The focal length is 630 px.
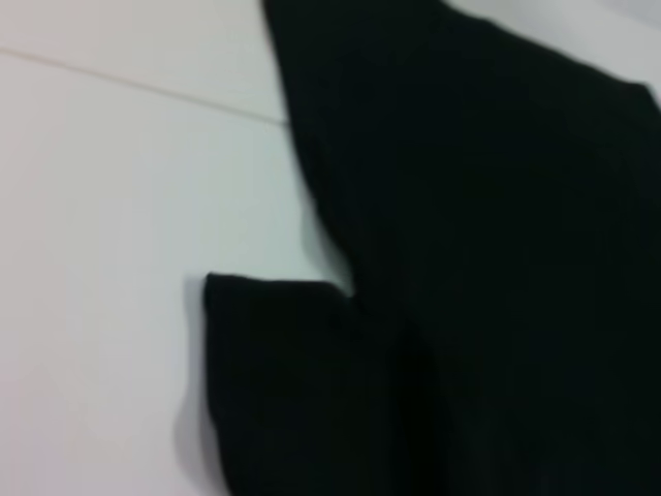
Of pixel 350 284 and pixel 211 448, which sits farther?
pixel 350 284

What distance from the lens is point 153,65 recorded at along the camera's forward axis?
1.227 feet

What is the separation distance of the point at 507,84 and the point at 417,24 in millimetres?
100

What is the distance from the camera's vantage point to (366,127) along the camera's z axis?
424 mm

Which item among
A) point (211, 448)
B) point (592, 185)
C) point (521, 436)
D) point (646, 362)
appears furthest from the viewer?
point (592, 185)

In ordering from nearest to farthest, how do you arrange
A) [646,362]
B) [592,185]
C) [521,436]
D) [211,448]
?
[211,448] < [521,436] < [646,362] < [592,185]

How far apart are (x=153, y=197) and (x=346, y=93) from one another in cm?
19.0

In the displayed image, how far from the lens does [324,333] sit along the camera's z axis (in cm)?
29.2

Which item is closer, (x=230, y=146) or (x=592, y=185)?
(x=230, y=146)

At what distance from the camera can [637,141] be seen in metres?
0.63

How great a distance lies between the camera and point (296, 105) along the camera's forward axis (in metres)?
0.41

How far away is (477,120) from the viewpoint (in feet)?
1.66

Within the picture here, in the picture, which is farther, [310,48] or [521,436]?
[310,48]

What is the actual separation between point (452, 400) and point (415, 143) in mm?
207

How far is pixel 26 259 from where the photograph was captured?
0.25 meters

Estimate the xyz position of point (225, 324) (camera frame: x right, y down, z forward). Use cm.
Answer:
(-4.2, 3.2, 27.0)

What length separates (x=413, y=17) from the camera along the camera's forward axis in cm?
59.4

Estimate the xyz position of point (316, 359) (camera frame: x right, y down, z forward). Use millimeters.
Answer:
(-3, 48, 280)

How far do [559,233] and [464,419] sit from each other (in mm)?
208

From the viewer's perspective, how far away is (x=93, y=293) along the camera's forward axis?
254mm

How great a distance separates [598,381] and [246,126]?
9.76 inches

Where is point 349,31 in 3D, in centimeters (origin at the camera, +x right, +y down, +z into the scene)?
(2.1, -17.8, 51.1)

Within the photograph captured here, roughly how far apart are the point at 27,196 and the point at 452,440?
0.21 metres
